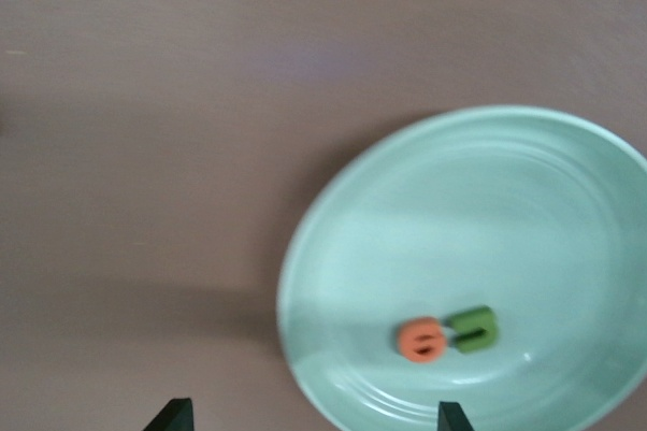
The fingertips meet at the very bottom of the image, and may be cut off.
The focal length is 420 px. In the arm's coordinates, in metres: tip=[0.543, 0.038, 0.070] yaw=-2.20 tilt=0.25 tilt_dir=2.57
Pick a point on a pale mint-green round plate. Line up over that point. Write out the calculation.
Pale mint-green round plate: pixel (523, 212)
Where the gripper would land: (323, 329)
Offset right in the picture ≈ 0.101 m
Offset up in the picture ≈ 0.062 m
Picture right, in the arm's axes = (cos(yaw), sin(yaw)) = (cos(-2.20), sin(-2.20)) = (-0.589, -0.808)
Picture up, in the arm's axes = (-sin(yaw), cos(yaw)) = (0.808, -0.589)
Move = offset right × picture right + offset up × picture up = 0.101 × (-0.589, -0.808) + 0.062 × (0.808, -0.589) = (-0.009, -0.118) m
Goal = tip + move = (0.543, 0.038) + (-0.009, -0.118) = (0.534, -0.080) m
Distance to move = √((-0.009)² + (-0.118)²) = 0.118 m
Lined up before the move (within 0.02 m)? 0.118 ≥ 0.02, so no
